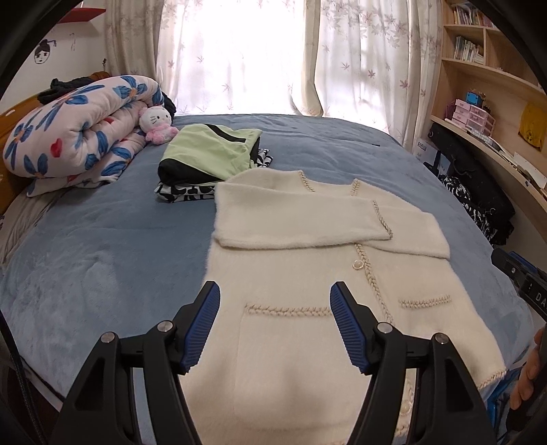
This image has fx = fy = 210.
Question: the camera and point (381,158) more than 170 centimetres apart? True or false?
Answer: false

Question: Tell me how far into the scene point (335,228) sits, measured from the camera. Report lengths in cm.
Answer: 44

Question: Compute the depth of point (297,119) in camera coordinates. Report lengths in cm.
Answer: 113

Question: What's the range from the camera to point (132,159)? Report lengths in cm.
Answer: 70

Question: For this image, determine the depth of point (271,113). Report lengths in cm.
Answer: 123

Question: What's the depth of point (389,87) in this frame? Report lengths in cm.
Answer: 99

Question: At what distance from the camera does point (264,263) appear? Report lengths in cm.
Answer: 37

